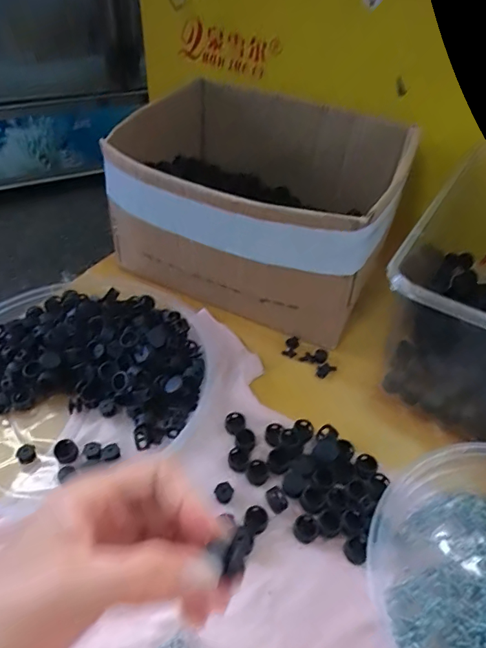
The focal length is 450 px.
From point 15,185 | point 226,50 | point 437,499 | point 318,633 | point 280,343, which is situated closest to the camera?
point 318,633

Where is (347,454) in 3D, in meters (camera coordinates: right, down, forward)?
(0.083, 0.105, 0.359)

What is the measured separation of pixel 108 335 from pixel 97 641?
213mm

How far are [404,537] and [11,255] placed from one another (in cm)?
151.8

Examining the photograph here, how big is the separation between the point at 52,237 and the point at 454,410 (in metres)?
1.486

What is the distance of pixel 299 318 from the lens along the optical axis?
431 millimetres

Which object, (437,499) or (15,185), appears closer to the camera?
(437,499)

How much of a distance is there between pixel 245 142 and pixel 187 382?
34.0cm

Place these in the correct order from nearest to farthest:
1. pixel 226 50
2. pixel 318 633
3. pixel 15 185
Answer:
pixel 318 633 → pixel 226 50 → pixel 15 185

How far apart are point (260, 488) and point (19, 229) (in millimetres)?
1449

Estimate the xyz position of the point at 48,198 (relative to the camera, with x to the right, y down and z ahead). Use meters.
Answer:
(-0.655, -0.422, 1.515)

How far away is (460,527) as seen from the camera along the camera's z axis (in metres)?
0.323

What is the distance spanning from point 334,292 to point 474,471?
0.581ft

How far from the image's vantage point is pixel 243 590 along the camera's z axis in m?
0.292

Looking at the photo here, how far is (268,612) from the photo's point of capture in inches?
11.17

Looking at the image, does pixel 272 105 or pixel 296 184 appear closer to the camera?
pixel 272 105

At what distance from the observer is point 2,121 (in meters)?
1.297

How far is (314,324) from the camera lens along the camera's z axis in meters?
0.426

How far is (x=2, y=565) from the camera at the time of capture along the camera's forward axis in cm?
18.7

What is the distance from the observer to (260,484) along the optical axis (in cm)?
34.2

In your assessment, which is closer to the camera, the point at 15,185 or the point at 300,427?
the point at 300,427

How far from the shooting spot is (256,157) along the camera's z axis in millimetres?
575

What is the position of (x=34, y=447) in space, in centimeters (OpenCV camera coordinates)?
(-15.9, 9.4, 34.3)
